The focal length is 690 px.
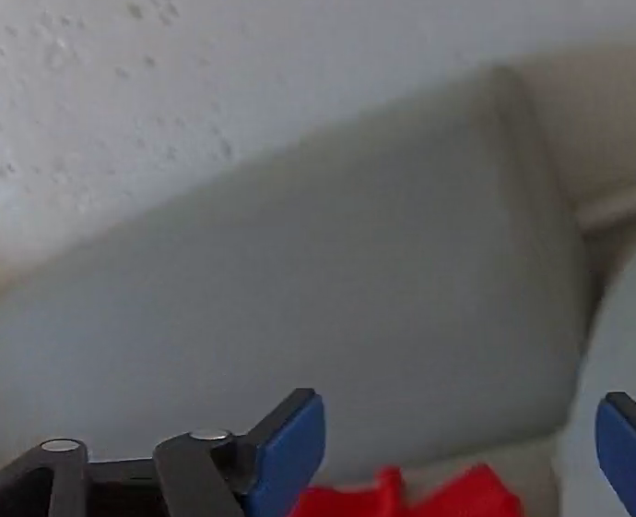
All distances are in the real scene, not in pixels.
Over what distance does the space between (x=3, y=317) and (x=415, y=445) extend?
1.768 ft

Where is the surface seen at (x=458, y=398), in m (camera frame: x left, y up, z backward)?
(-0.101, -0.103, -0.488)

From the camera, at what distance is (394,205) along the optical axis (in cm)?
50.0

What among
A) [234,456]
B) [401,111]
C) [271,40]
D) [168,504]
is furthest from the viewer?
[271,40]

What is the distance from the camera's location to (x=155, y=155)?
2.328ft

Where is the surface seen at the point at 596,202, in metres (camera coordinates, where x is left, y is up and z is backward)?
(-0.243, 0.050, -0.567)

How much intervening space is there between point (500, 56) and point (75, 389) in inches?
21.42

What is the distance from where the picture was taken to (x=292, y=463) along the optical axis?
11.2 centimetres

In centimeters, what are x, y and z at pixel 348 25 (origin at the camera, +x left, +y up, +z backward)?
(-2.2, 20.3, -57.8)

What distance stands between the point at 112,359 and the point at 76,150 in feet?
0.789

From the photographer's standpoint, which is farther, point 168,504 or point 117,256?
point 117,256

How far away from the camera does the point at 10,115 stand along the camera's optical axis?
752 mm

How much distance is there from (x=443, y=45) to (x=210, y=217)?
24.8 centimetres

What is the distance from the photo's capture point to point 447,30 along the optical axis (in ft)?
1.810

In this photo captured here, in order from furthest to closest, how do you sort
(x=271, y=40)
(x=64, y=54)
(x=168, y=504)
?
(x=64, y=54) > (x=271, y=40) > (x=168, y=504)

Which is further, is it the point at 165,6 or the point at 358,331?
the point at 165,6

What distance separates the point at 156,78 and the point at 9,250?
35.8cm

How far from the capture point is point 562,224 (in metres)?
0.485

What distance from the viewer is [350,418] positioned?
0.534 m

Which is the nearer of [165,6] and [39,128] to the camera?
[165,6]

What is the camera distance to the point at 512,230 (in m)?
0.463

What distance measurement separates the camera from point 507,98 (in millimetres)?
473

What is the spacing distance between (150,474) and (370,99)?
544 mm
